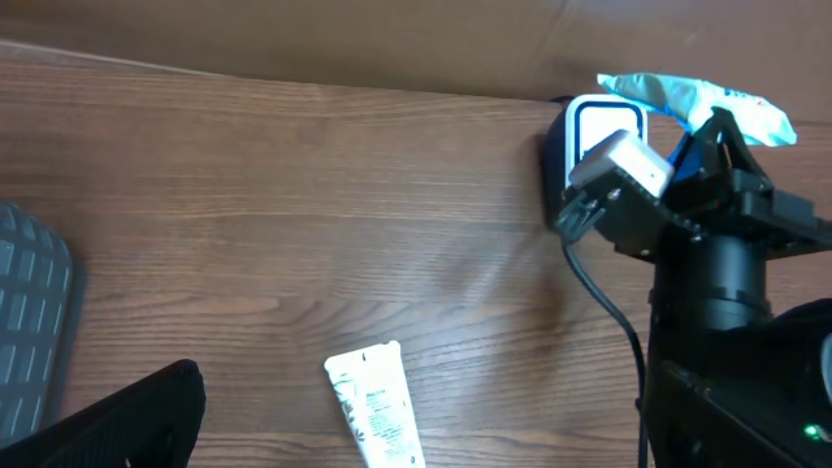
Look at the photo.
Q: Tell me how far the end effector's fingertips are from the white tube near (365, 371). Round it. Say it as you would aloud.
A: Twelve inches.
